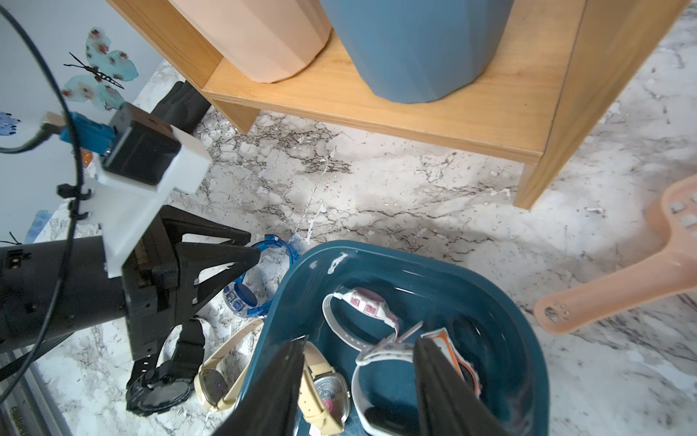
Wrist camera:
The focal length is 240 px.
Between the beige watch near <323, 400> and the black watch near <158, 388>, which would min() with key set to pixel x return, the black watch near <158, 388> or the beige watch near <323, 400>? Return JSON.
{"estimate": "the black watch"}
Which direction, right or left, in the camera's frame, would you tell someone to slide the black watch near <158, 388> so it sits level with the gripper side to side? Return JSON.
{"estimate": "right"}
